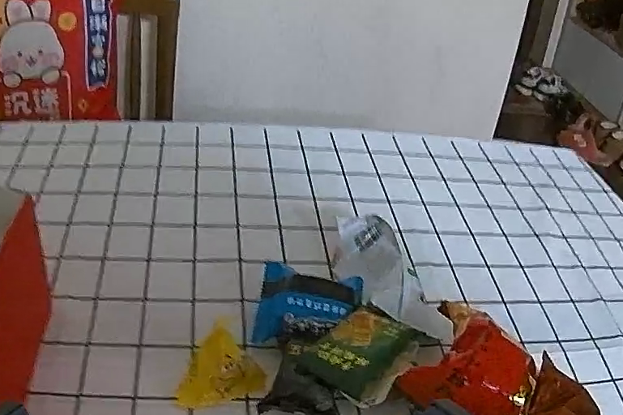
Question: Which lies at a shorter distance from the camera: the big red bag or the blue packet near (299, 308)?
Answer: blue packet

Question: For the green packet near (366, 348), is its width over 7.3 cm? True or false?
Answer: false

